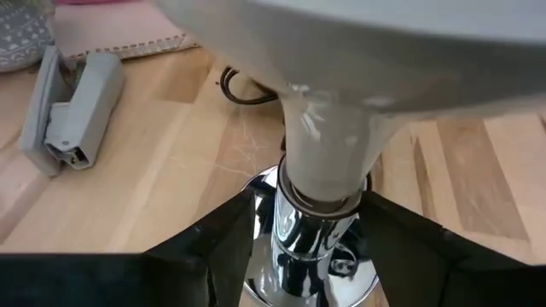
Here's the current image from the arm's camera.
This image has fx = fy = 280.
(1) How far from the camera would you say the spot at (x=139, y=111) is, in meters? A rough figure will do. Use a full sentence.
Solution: Along the camera's viewing axis, the spot at (x=139, y=111) is 0.24 meters out.
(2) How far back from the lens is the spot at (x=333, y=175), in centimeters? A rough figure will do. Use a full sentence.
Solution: The distance between the lens and the spot at (x=333, y=175) is 8 centimeters.
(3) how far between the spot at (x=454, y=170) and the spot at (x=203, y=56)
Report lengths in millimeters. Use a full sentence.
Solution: The segment joining the spot at (x=454, y=170) and the spot at (x=203, y=56) has a length of 258 millimeters.
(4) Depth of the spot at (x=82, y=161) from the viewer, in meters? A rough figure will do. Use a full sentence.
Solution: The range from the camera to the spot at (x=82, y=161) is 0.20 meters.
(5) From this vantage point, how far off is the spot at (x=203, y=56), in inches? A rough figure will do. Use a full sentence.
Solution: From the lens, the spot at (x=203, y=56) is about 11 inches away.
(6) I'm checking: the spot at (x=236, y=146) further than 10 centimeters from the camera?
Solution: yes
